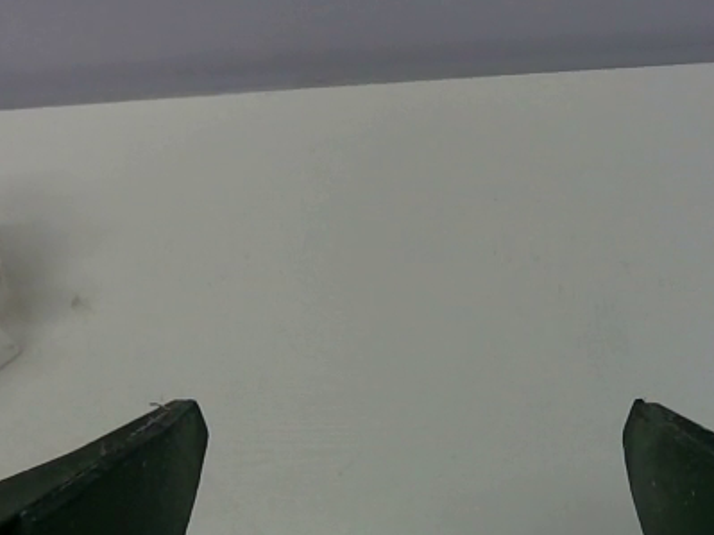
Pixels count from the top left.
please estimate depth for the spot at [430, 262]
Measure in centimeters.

It's roughly 55.5 centimeters from the lens.

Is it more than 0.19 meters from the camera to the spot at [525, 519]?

Yes.

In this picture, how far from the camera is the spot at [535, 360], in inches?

About 19.1 inches from the camera.

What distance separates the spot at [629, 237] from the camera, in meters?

Close to 0.540 meters.

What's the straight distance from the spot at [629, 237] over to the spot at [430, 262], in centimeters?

Estimated: 15.7 centimeters.

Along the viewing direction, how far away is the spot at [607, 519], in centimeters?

Roughly 40.8 centimeters.

